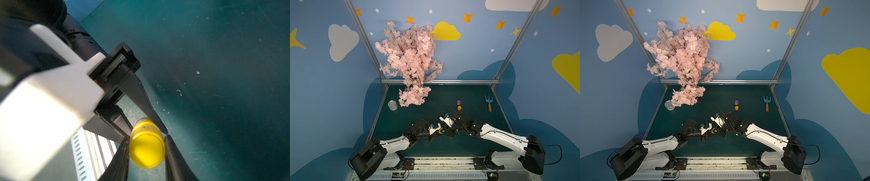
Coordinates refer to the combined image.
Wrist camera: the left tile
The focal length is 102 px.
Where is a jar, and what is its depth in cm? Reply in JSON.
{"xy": [147, 151], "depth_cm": 8.6}
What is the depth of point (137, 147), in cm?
8.6
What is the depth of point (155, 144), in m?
0.086
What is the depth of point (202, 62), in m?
0.243
